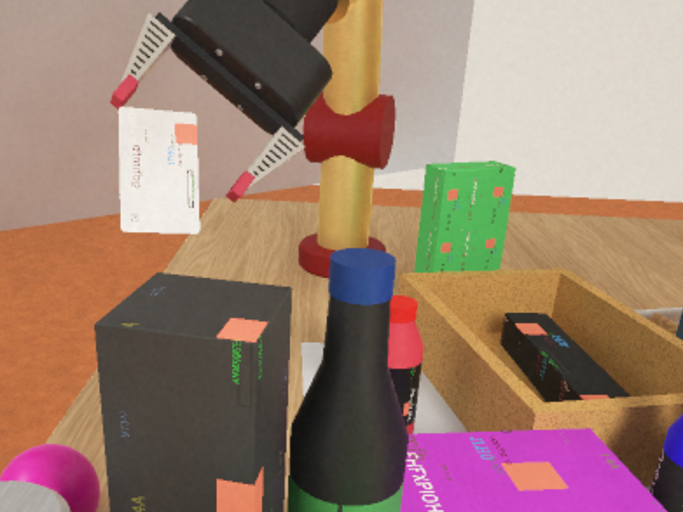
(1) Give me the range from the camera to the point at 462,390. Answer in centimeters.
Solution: 62.4
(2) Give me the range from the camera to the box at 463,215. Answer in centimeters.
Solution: 80.3
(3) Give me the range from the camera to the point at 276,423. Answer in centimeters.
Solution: 33.9
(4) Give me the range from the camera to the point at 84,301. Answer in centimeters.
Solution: 277.6
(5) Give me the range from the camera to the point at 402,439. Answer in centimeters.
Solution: 33.5
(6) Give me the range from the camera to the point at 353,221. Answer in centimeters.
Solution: 96.6
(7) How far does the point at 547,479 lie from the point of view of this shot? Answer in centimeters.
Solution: 44.8
